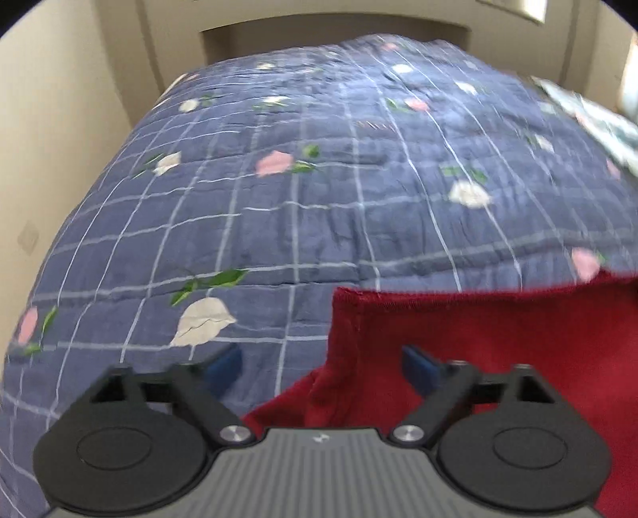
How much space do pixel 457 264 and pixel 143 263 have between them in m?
0.28

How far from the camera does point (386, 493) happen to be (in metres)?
0.04

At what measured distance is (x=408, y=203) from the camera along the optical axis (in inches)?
10.95

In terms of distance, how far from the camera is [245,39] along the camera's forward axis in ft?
3.92

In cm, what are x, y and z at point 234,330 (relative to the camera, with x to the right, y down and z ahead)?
(-6.3, 3.8, 20.3)

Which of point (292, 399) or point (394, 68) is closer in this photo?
point (292, 399)

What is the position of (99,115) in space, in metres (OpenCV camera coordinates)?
(-1.125, -0.811, 1.001)

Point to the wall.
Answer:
(60, 140)

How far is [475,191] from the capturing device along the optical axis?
286mm

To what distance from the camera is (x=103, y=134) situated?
106.7 centimetres

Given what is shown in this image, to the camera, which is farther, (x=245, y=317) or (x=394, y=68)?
(x=394, y=68)

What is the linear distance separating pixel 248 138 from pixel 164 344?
30.3 cm

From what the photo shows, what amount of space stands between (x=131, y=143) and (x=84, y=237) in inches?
10.41

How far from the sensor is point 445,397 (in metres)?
0.08

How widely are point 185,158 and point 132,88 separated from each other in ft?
4.71

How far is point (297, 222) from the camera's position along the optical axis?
26.2cm

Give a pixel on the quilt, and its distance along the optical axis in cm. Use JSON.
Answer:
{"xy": [319, 200], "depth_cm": 28.2}

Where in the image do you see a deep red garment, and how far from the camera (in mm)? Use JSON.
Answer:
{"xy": [499, 339], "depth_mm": 172}

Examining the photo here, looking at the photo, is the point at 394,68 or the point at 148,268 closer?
the point at 148,268

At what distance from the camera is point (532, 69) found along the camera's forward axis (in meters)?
1.08
